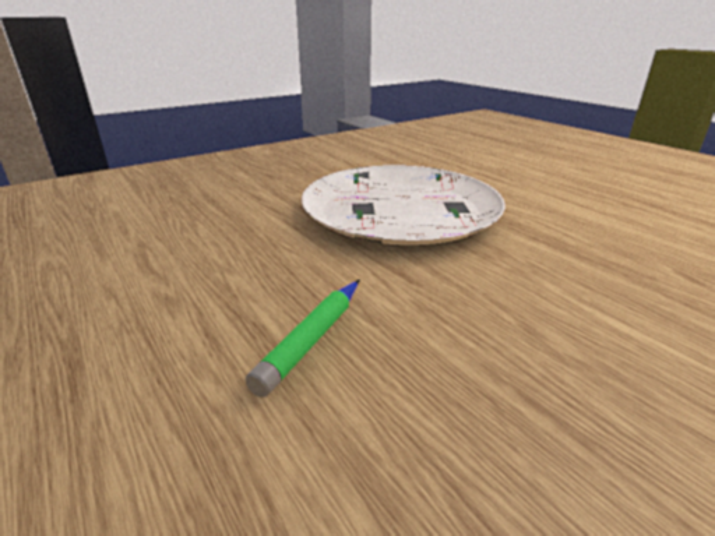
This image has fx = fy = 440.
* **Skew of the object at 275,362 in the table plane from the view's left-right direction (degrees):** 63
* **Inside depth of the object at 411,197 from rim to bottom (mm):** 15
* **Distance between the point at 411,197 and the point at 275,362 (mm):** 291
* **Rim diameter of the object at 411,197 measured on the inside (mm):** 197
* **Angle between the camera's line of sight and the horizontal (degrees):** 30
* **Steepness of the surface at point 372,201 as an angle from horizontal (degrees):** 0
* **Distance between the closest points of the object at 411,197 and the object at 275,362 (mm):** 51
